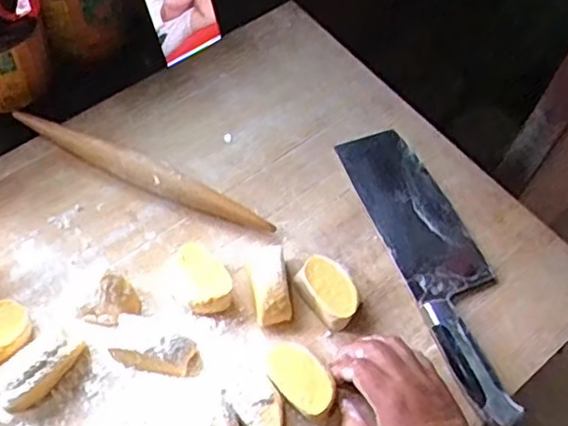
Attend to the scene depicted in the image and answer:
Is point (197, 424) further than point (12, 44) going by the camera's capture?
No

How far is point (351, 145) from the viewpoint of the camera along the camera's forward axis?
609 millimetres

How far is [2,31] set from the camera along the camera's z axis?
53.3cm

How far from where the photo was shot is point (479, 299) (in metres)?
0.550

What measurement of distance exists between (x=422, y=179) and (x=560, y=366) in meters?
0.942

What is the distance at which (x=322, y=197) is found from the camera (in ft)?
1.924

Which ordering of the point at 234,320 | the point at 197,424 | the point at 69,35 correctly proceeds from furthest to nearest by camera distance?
the point at 69,35 → the point at 234,320 → the point at 197,424

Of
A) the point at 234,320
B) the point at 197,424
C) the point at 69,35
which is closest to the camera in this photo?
the point at 197,424

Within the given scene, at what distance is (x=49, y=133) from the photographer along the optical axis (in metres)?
0.574

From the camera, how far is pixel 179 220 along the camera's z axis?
0.569 metres

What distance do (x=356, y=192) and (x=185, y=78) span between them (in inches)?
8.30

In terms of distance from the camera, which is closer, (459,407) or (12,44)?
(459,407)

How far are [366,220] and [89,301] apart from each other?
0.244 metres

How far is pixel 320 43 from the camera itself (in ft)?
2.195

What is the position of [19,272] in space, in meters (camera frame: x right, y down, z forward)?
(-0.219, 0.049, 0.532)

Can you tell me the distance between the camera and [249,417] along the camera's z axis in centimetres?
47.2

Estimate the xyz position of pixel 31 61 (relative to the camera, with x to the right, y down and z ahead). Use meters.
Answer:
(-0.226, -0.136, 0.576)

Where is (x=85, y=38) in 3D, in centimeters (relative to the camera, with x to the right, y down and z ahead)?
(-18.2, -15.9, 59.0)

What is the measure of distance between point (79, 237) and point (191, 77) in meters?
0.202

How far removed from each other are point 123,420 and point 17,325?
0.106 meters

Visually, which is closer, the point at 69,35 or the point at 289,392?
the point at 289,392

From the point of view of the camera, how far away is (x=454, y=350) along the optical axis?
20.29 inches

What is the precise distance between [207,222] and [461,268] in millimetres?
219
